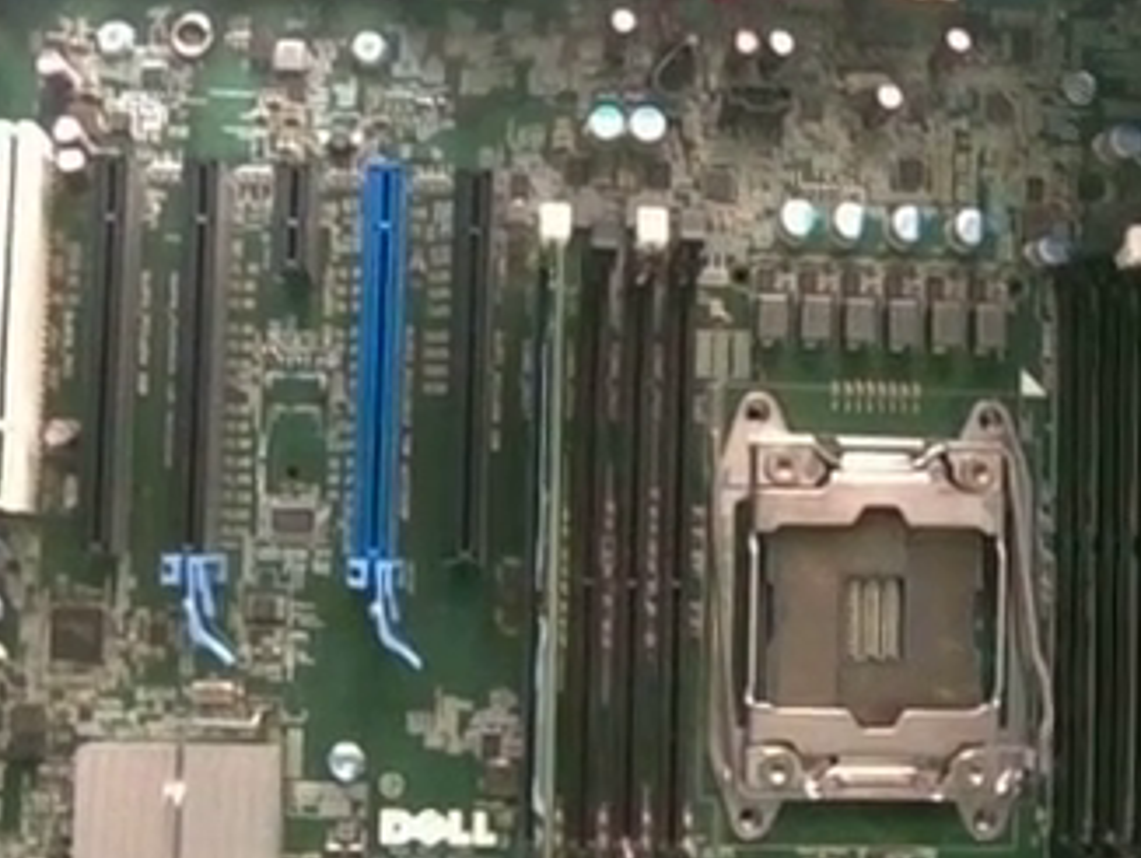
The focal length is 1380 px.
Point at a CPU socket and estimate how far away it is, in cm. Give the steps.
Pixel: (880, 656)
Opposite edges: (874, 802), (879, 437)
Size in pixels = sqrt((879 - 874)^2 + (802 - 437)^2) = 365 px
True size ≈ 8.5 cm
Depth = focal length * true size / size in pixels = 1380 * 8.5 / 365 = 32.1 cm
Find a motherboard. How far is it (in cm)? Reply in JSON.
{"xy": [484, 443], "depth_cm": 32.0}
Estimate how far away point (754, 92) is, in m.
0.32
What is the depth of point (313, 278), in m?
0.32
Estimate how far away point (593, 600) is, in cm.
32.0
